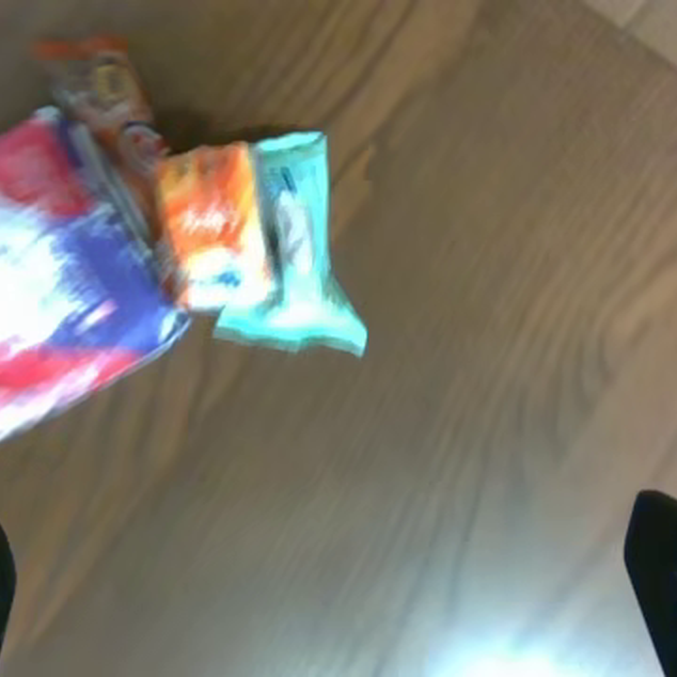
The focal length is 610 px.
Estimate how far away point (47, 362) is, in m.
0.30
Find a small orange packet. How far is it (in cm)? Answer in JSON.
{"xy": [205, 177], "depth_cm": 30.1}
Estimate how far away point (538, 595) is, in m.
0.34
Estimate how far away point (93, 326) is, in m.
0.30
